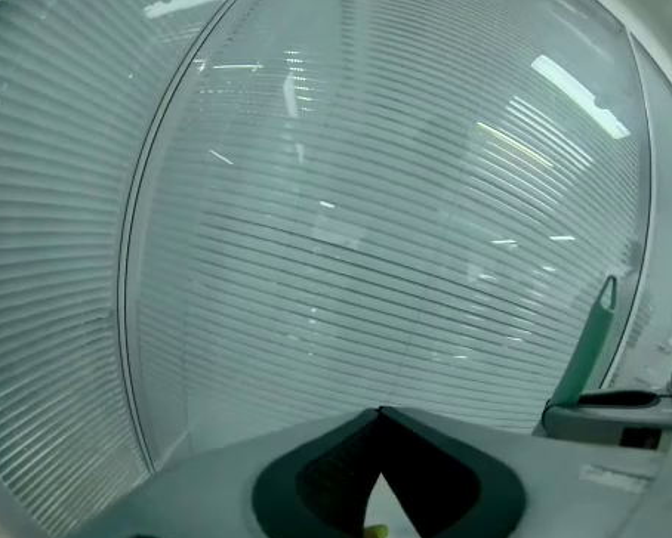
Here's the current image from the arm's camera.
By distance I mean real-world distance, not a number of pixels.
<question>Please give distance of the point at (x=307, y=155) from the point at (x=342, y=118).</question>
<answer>9.6 cm</answer>
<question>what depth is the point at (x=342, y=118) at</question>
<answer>38.4 cm</answer>
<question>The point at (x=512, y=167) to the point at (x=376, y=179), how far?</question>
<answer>29.2 cm</answer>
